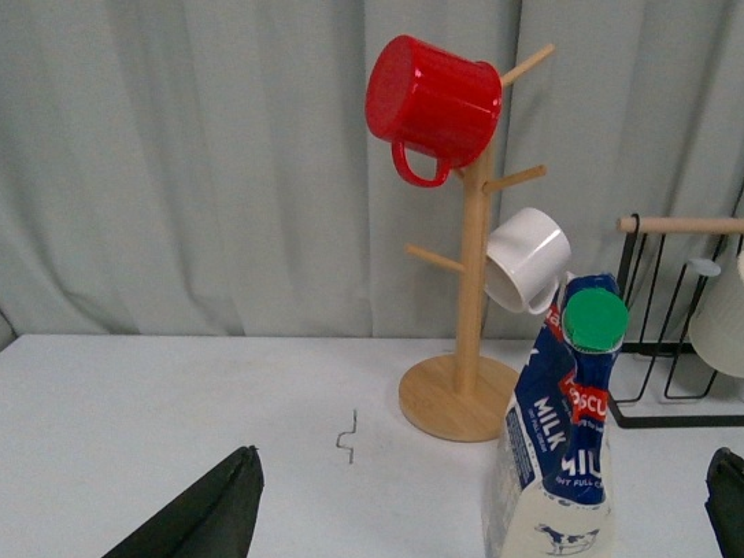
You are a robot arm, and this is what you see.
[request] Would a person facing the camera see the round green screw cap at (596,314) to the right of the cup?
[reply] no
[request] If someone at the camera is told to take the leftmost of the two, which do they pick, the round green screw cap at (596,314) or the cup?
[reply] the cup
[request] A graduated filter darkens the photo progressively toward its top edge. Which of the cup or the round green screw cap at (596,314) gets darkened more?
[reply] the cup
